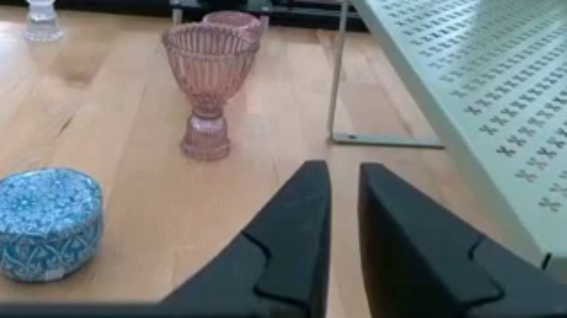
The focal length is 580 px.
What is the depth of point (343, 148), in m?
0.47
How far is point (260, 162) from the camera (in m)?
0.43
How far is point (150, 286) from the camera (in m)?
0.30
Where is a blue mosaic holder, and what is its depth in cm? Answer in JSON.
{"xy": [41, 206], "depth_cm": 29.1}
